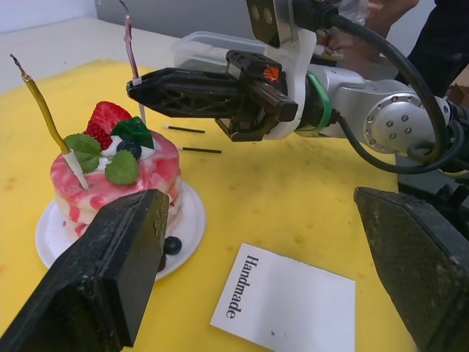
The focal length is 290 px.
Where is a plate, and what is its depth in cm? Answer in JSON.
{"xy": [54, 237], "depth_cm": 20.2}
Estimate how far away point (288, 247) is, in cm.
23.4
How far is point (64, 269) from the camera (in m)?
0.058
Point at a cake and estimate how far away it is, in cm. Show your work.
Pixel: (126, 159)
Edge pixels: (50, 169), (179, 169)
Size in pixels = 179 - 50 = 129 px
Actual size ≈ 8.1 cm
Distance from the camera = focal length · actual size / size in pixels = 290 · 8.1 / 129 = 18.2 cm
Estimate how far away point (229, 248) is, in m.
0.226
